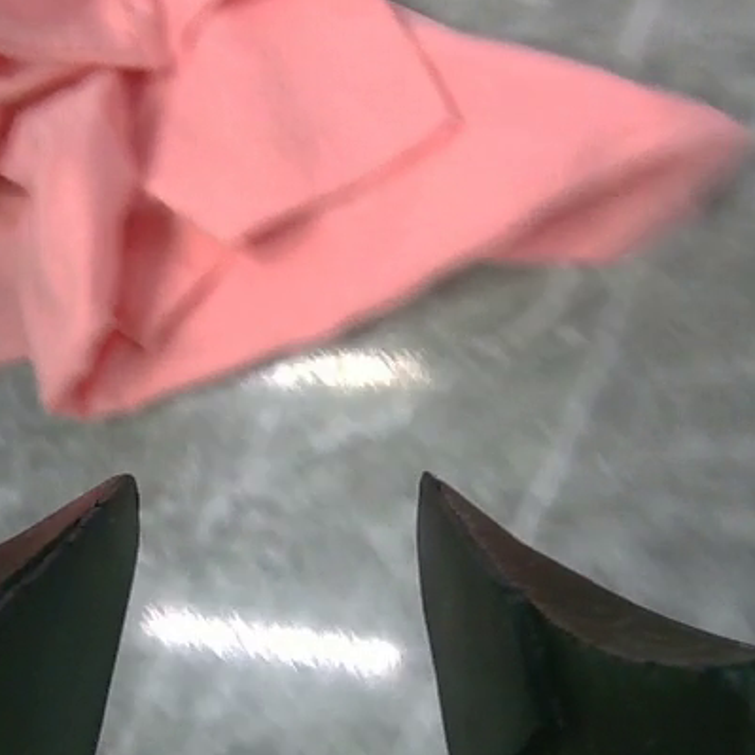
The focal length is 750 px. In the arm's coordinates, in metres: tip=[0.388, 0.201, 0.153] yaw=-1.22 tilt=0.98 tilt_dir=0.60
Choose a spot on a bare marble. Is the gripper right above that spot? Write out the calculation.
Bare marble: pixel (670, 417)
Going straight down, the gripper lands at: (416, 475)
Error right in the picture ≈ 0.087 m
Error up in the picture ≈ 0.020 m
Picture right, in the arm's axes = (cos(yaw), sin(yaw)) = (cos(-1.22), sin(-1.22)) = (0.344, -0.939)
Picture up, in the arm's axes = (-sin(yaw), cos(yaw)) = (0.939, 0.344)
Move = error right × picture right + error up × picture up = 0.087 × (0.344, -0.939) + 0.020 × (0.939, 0.344) = (0.049, -0.075) m
New position = tip + move = (0.388, 0.201) + (0.049, -0.075) = (0.437, 0.126) m
Length of the move = √(0.049² + (-0.075)²) = 0.090 m
Lined up (within 0.02 m)? 0.090 ≥ 0.02, so no
